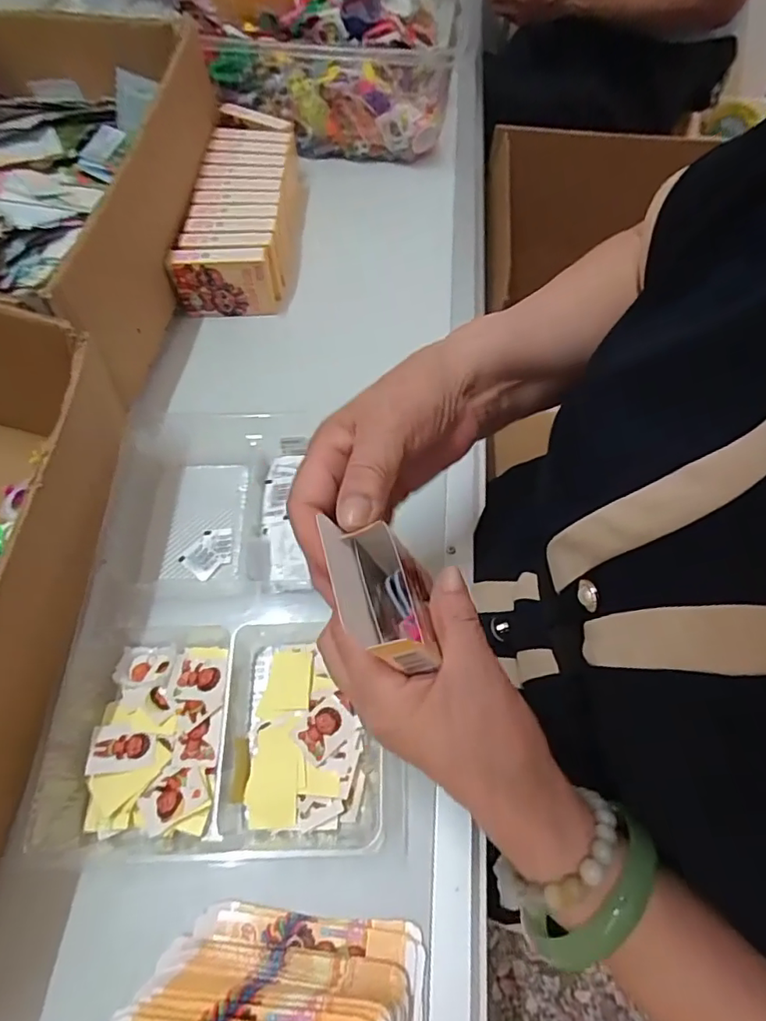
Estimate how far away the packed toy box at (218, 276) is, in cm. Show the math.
Edge pixels: (171, 283), (280, 277)
Physical size ~ 11.0 cm
Size in pixels = sqrt((280 - 171)**2 + (283 - 277)**2) = 109 px
Focal length ~ 530 px
Distance from the camera = focal length * physical size / size in pixels = 530 * 11.0 / 109 = 53.5 cm
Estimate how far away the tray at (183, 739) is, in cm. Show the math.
Edge pixels: (41, 764), (381, 755)
Physical size ~ 22.1 cm
Size in pixels = sqrt((381 - 41)**2 + (764 - 755)**2) = 340 px
Distance from the camera = focal length * physical size / size in pixels = 530 * 22.1 / 340 = 34.5 cm
